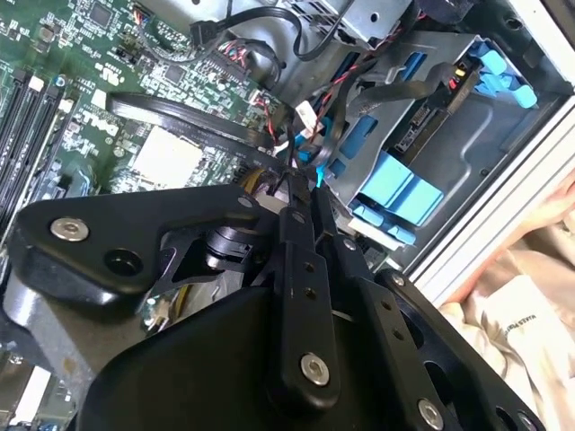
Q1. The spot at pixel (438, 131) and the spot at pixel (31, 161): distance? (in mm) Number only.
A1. 308

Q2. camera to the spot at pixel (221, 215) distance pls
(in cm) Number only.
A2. 9.9

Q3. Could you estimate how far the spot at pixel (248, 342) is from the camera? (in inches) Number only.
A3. 2.8

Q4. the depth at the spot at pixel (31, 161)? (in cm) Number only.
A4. 26.6

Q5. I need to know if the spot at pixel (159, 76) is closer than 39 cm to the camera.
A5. yes

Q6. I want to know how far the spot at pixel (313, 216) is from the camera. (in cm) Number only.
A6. 13.9

